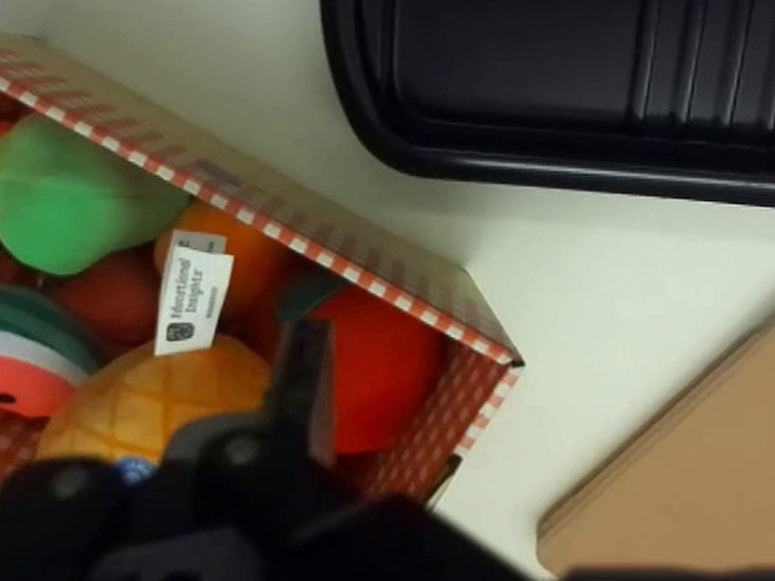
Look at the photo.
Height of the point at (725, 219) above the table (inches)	0.0
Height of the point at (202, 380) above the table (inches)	4.9
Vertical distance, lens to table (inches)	16.1
